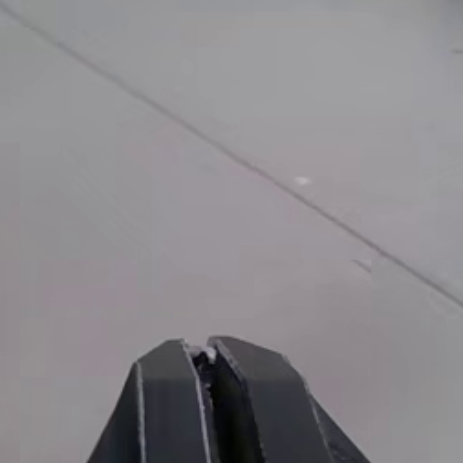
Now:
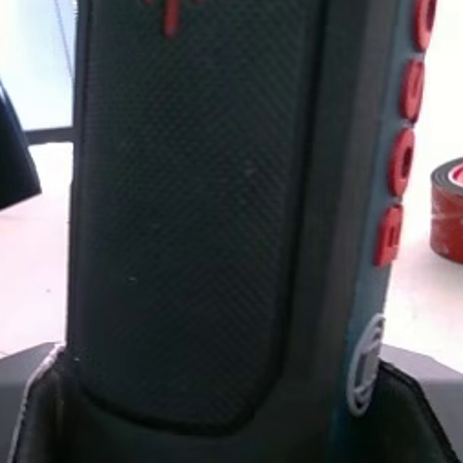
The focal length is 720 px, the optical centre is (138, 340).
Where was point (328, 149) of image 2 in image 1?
moved
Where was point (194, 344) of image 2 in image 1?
out of view
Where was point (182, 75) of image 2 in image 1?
moved
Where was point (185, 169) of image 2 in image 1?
moved
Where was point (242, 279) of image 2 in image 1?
out of view
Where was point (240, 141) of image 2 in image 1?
out of view
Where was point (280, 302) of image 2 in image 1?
moved
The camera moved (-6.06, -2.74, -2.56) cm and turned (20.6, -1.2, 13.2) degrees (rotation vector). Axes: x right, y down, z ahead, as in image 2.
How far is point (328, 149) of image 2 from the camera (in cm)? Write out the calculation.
Same point in image 1: it moved, so can't triangulate
Depth by eye ≈ 6.3 cm
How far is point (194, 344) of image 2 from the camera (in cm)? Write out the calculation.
Same point in image 1: out of view, so can't triangulate
Depth by eye ≈ 7.0 cm
